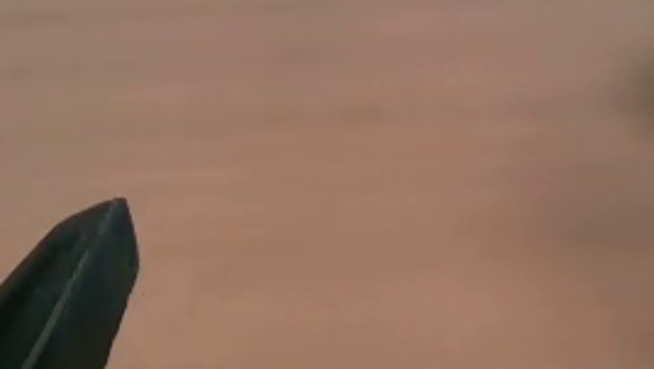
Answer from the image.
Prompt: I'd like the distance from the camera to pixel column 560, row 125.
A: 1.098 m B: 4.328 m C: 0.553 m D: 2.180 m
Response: C

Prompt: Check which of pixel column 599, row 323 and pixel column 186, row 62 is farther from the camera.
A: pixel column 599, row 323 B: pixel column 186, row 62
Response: B

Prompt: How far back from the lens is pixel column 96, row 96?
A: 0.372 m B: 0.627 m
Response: B

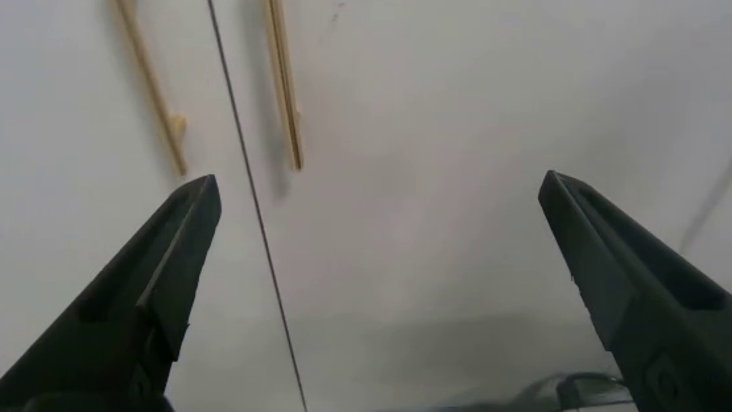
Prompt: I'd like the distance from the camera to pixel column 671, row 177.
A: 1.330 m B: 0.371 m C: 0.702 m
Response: B

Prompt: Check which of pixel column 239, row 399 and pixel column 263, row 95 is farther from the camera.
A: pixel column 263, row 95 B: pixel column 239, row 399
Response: B

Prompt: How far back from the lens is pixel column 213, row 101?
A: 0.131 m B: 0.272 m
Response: B

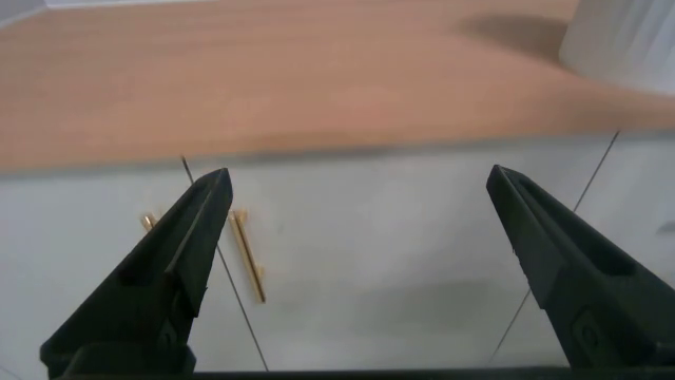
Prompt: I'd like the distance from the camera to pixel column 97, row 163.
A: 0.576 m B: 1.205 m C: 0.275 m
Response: C

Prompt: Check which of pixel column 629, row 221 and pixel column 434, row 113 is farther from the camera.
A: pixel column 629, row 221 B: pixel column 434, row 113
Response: A

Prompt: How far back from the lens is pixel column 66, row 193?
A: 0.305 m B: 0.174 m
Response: A

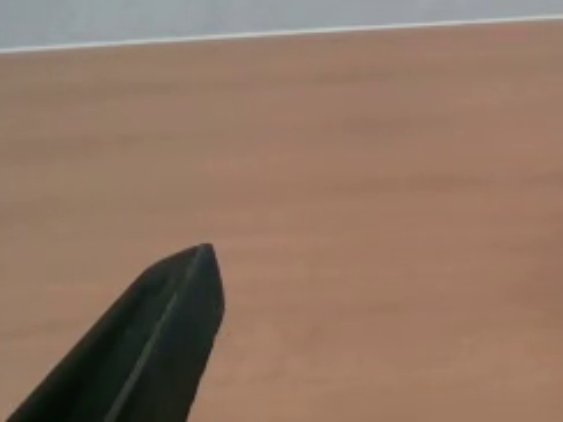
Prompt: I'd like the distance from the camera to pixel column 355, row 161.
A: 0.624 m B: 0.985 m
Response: A

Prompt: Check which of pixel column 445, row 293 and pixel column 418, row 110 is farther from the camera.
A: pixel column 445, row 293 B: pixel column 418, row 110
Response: B

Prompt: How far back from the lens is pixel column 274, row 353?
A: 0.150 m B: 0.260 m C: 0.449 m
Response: C

